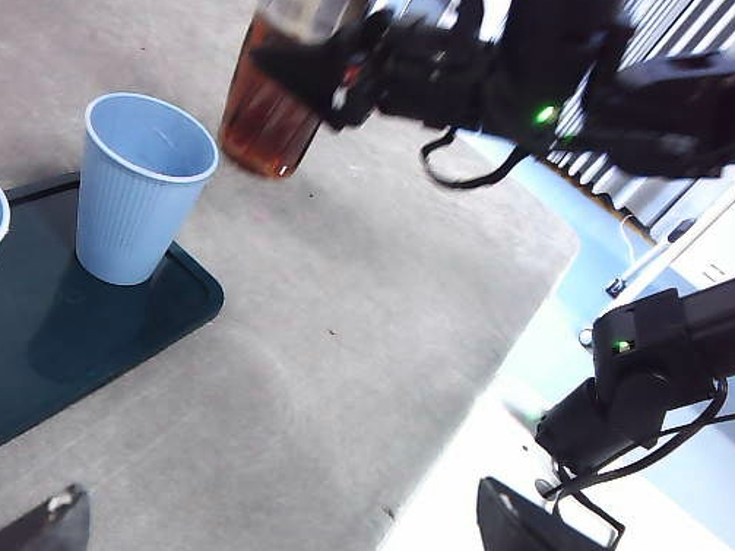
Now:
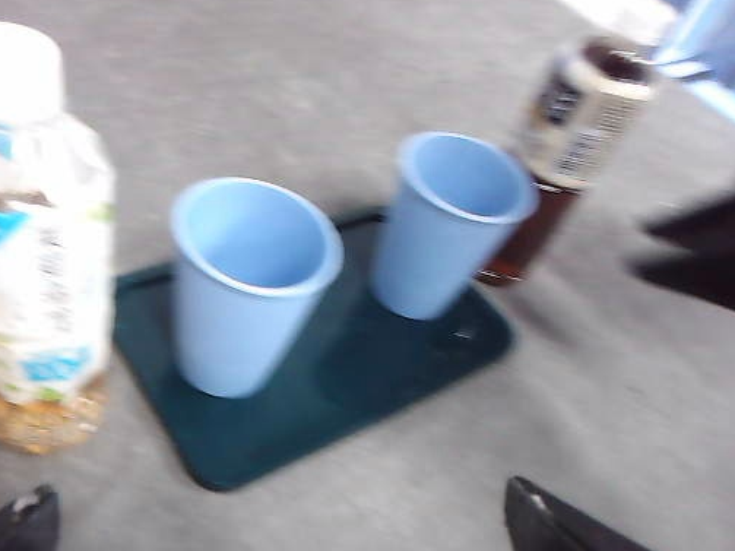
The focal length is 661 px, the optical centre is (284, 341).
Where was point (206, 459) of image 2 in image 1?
out of view
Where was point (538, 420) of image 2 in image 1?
[248, 369]
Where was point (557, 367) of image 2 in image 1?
[264, 319]
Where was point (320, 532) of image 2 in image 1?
hidden
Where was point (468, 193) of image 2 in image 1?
[158, 155]
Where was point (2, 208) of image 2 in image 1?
out of view
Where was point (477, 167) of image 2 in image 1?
[163, 129]
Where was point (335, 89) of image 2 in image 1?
[22, 50]
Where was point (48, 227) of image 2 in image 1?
out of view
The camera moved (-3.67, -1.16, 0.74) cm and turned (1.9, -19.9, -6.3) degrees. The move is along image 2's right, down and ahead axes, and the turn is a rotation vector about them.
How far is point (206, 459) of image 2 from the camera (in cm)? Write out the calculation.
In image 1: out of view, so can't triangulate
Depth by eye ≈ 36.6 cm
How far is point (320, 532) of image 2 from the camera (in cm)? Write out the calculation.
In image 1: hidden, so can't triangulate
Depth by eye ≈ 36.3 cm
